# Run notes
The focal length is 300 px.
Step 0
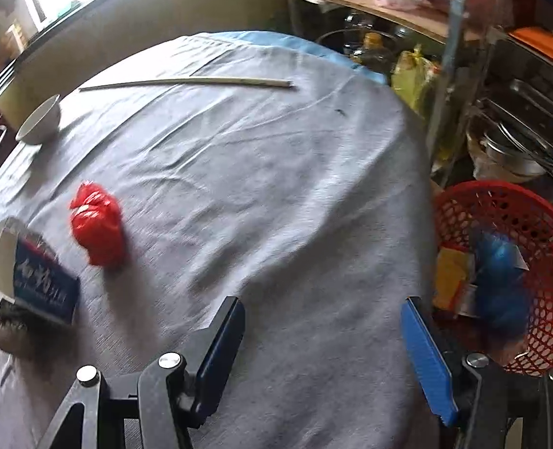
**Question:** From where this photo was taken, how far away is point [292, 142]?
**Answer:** About 27.9 centimeters.

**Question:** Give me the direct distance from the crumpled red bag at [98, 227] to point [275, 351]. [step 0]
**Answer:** Straight line: 17.3 centimeters.

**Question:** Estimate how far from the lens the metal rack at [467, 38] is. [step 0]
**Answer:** 38.9 centimeters from the camera.

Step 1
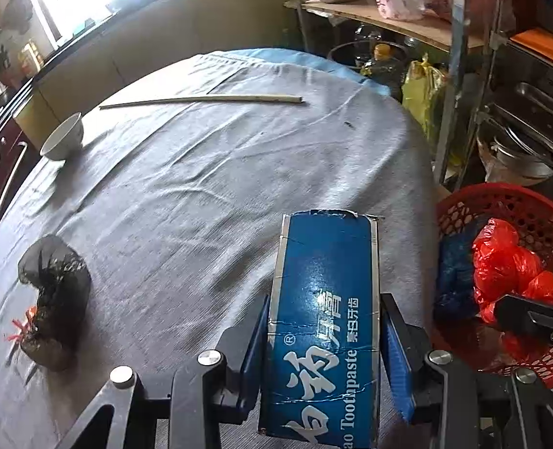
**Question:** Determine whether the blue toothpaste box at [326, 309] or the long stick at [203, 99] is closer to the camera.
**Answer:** The blue toothpaste box is closer to the camera.

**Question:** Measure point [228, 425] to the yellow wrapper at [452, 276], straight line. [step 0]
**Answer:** ~27.6 centimeters

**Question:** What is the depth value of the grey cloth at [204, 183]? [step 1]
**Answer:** About 31.9 centimeters.

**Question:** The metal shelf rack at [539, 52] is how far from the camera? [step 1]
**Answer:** 27.5 centimeters.

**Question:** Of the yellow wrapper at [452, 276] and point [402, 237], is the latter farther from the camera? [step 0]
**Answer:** No

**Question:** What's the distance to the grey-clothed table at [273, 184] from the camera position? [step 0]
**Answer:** About 25.5 centimeters from the camera.

